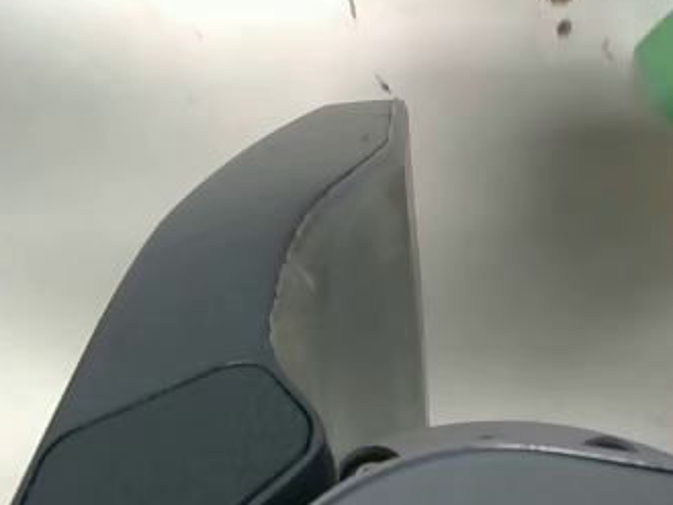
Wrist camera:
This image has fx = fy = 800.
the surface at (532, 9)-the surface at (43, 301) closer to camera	The surface at (532, 9)
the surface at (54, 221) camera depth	12.4 inches
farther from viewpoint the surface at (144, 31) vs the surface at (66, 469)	The surface at (144, 31)
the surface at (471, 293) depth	12.1 inches
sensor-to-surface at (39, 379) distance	14.6 inches
